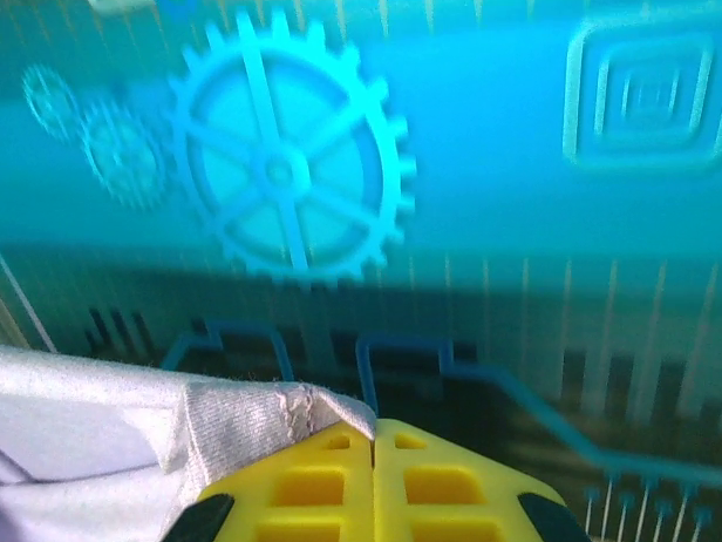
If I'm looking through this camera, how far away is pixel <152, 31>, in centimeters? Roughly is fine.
Roughly 45 cm.
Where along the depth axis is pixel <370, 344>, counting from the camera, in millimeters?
About 543 mm.
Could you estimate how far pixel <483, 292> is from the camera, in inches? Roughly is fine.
The depth is 18 in.
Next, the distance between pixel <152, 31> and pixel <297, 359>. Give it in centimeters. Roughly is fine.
About 40 cm.
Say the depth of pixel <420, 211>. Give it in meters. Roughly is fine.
Roughly 0.44 m from the viewpoint.
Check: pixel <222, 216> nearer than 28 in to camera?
Yes.
